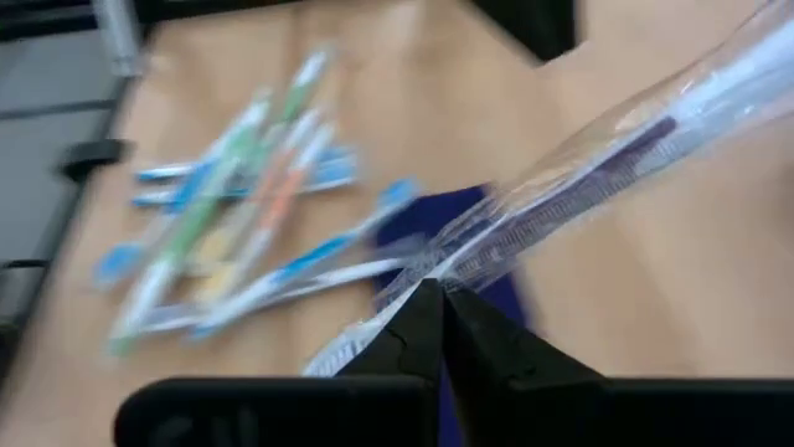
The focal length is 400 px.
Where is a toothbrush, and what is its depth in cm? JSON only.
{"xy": [398, 196], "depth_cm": 29.6}
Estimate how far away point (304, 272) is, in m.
0.267
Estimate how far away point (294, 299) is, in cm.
26.8
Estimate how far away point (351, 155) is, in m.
0.335
